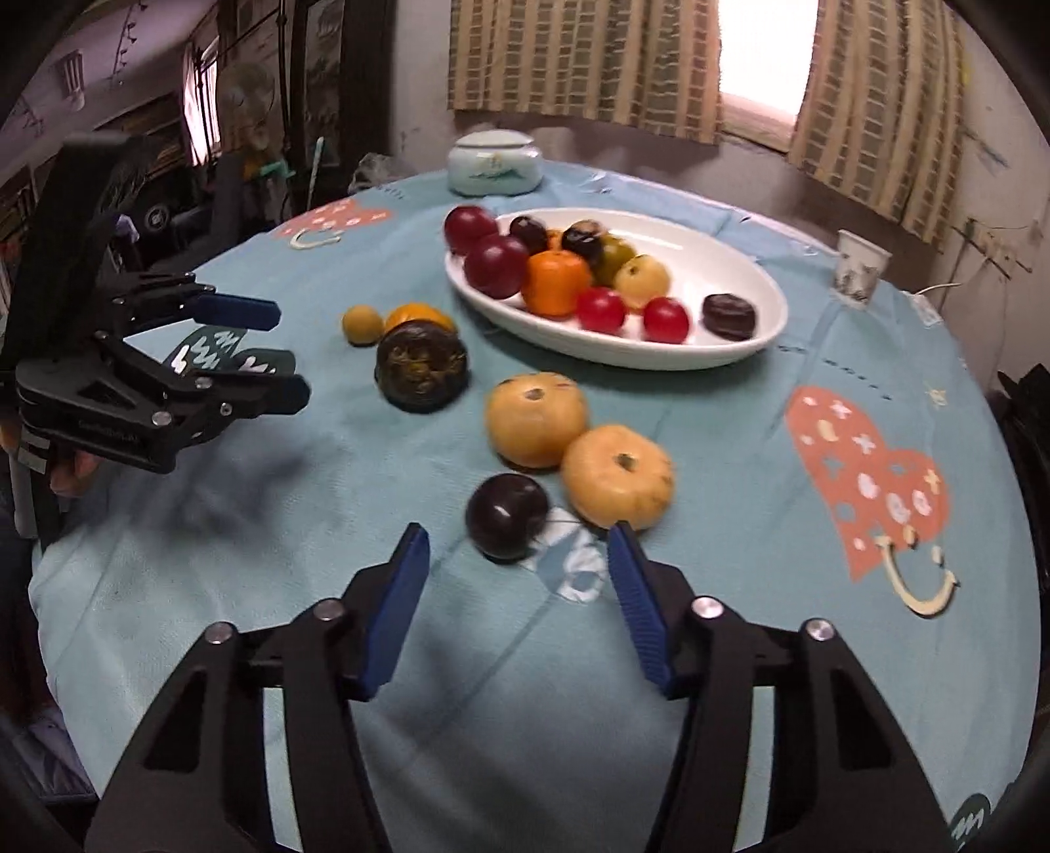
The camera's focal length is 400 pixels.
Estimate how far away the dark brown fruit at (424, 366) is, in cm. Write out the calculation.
Real size ≈ 4.6 cm
Endpoints: (376, 366), (468, 366)
Apparent size = 468 - 376 = 92 px
Depth = focal length * real size / apparent size = 400 * 4.6 / 92 = 20.0 cm
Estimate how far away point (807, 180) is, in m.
0.69
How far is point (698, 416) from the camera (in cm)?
20.2
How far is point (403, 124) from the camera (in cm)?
124.6
